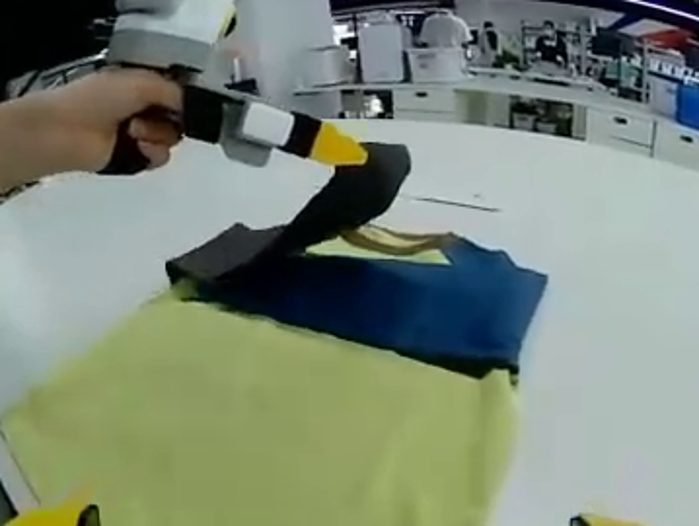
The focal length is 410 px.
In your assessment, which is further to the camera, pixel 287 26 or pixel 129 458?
pixel 287 26

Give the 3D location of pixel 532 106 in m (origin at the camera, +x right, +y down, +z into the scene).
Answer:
(2.200, -1.959, 4.391)

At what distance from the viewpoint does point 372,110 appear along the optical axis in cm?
356.0

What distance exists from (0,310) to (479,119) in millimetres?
2931

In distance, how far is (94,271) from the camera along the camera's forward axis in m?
0.481

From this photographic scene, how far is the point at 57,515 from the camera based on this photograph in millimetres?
70

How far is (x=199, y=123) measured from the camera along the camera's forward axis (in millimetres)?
219

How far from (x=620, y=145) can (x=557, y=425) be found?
2286 millimetres

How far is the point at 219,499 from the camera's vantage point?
19.4 centimetres

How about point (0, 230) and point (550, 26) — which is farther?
point (550, 26)

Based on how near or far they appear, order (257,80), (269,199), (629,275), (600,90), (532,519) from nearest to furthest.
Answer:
(532,519) < (629,275) < (269,199) < (257,80) < (600,90)

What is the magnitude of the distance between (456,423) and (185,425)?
0.581 ft

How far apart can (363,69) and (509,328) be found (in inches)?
100.12

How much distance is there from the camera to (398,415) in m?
0.241

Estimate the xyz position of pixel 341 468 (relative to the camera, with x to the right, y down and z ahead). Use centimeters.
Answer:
(-0.3, 11.4, 21.0)

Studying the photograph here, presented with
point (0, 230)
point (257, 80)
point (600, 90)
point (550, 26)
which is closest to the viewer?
point (0, 230)

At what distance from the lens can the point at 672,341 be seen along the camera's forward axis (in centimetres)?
27.1

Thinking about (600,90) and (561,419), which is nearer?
(561,419)

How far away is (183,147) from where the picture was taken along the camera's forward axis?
1.235 meters

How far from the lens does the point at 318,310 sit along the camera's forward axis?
34.1cm

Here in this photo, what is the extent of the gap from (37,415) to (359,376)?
0.884ft

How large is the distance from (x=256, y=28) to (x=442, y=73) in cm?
133.1

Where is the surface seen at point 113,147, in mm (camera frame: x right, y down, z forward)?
(-137, -74, 209)
